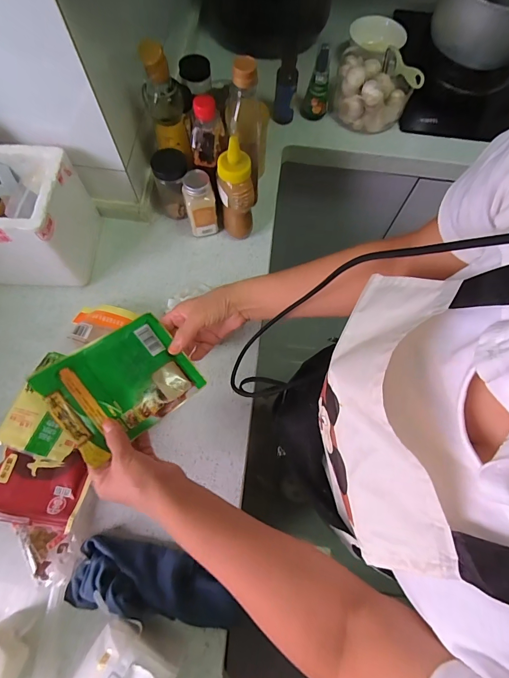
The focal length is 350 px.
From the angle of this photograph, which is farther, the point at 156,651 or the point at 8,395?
the point at 8,395

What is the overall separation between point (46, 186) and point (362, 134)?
2.086ft

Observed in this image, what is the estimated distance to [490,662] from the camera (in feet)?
0.582

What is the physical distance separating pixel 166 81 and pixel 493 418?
22.65 inches

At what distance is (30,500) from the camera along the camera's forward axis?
442mm

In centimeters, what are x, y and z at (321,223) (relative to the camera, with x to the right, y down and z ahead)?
(19.7, -34.2, 103.5)

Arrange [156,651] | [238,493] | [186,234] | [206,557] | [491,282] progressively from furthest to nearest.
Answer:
[186,234], [238,493], [156,651], [206,557], [491,282]

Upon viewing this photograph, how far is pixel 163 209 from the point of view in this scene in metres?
0.660

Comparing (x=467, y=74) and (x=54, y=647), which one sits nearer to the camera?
(x=54, y=647)

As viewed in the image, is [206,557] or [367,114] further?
[367,114]

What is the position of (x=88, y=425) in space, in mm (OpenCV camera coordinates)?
(-182, 94, 392)

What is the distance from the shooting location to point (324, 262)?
42.6 centimetres

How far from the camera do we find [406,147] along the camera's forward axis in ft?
2.456

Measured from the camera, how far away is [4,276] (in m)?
0.585

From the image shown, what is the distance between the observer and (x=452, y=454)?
0.215 metres

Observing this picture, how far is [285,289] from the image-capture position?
43.1 cm

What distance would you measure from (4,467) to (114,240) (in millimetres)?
414

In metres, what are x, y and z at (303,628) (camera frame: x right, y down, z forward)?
(0.039, 0.227, 0.282)

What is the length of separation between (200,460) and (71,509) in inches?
6.73

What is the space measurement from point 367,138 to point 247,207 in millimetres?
386

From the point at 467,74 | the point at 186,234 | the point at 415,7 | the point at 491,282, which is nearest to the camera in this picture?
the point at 491,282

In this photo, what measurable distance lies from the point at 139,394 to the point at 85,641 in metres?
0.329

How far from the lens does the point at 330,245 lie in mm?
1086
